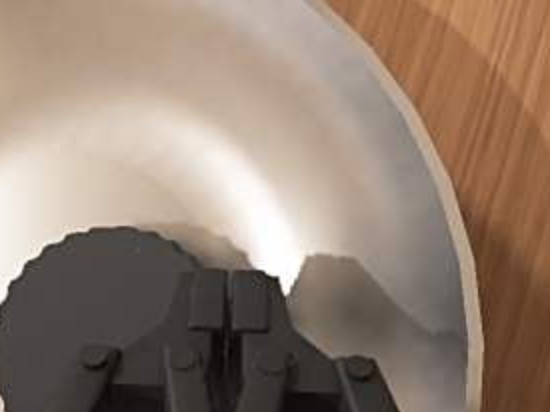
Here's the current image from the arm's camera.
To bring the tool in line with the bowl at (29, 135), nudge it left.
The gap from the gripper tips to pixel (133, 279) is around three centimetres.
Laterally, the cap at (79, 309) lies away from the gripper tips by four centimetres left.
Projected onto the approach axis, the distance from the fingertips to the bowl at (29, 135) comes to five centimetres.
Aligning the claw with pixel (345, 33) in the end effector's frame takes two centimetres right and five centimetres up.
